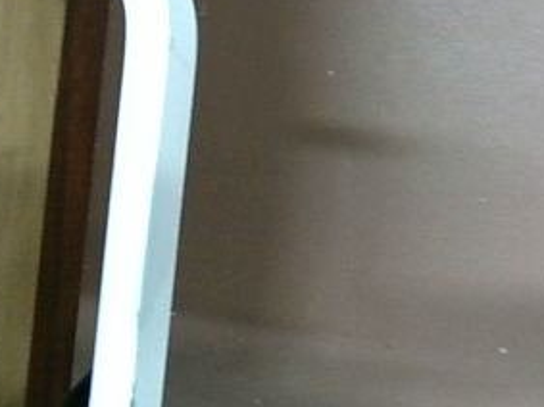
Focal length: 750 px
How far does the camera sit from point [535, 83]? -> Its depth is about 245 mm.
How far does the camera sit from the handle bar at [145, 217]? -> Its depth is about 118 mm.
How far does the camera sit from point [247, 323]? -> Its depth is about 291 mm.
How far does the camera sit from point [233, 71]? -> Its depth is about 281 mm.
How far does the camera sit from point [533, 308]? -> Its depth is about 255 mm.
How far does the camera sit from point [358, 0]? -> Its depth is about 263 mm.
